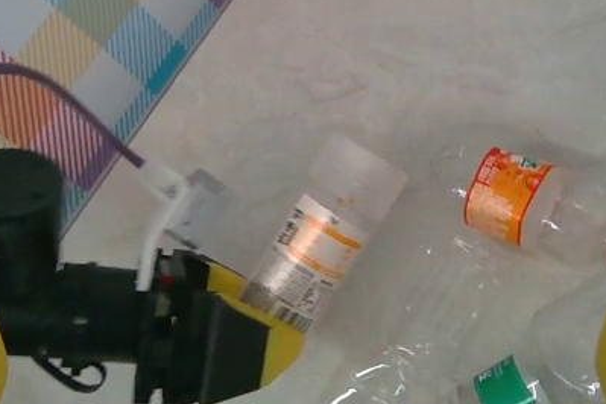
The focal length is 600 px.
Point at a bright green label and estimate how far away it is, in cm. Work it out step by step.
Location: (503, 392)
Opposite edges: (482, 402), (523, 379)
Size in pixels = √((523 - 482)² + (402 - 379)²) = 47 px
True size ≈ 2.6 cm
Distance from the camera = focal length × true size / size in pixels = 600 × 2.6 / 47 = 33.2 cm
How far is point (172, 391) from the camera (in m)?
0.330
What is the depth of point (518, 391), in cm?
31.7
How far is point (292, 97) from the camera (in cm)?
65.7
